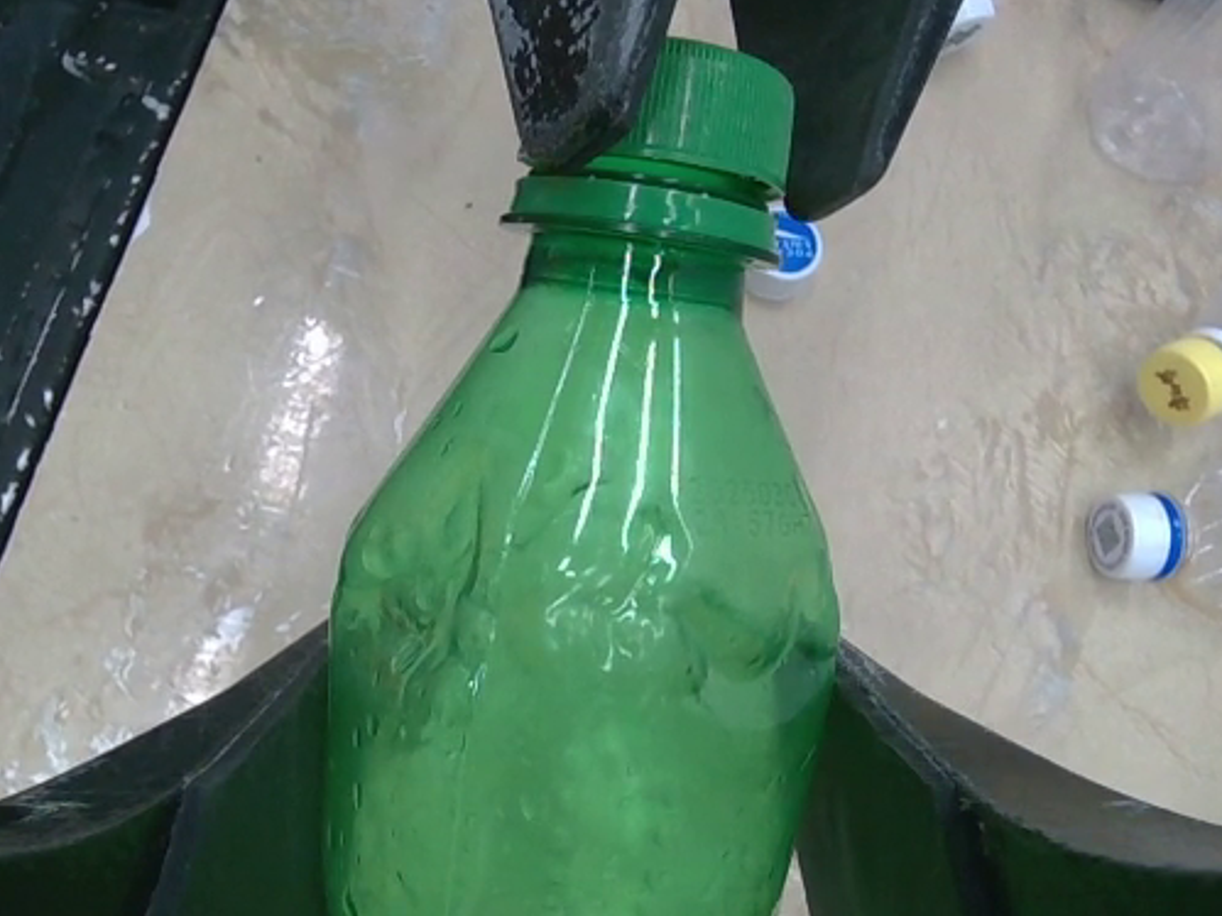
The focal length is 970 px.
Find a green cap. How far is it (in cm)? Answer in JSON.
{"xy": [718, 106], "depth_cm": 9.7}
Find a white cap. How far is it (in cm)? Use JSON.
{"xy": [772, 287], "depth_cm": 34.7}
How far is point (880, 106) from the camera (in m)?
0.105
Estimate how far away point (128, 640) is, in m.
0.291
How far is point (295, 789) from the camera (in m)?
0.108
